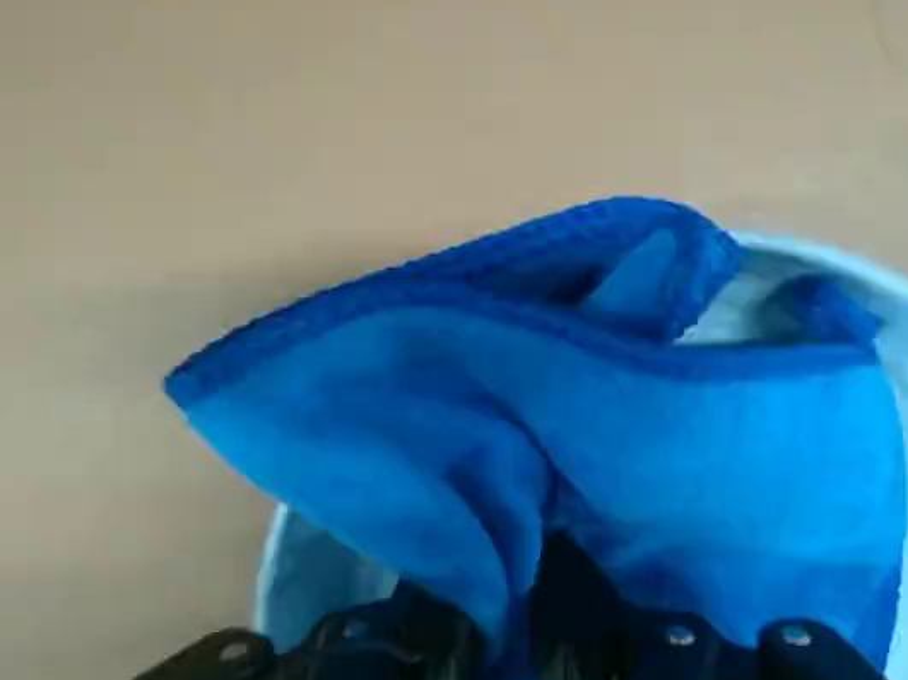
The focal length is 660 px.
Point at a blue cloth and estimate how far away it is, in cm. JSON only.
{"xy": [488, 393], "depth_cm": 13.6}
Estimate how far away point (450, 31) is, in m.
0.17
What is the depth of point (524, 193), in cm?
16.8
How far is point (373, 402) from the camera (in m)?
0.13
